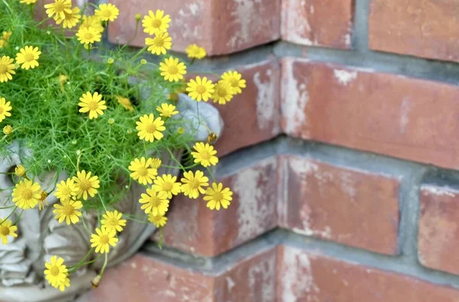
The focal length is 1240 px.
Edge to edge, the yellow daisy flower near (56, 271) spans 0.9 inches.
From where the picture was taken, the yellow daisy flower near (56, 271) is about 36.4 inches away.
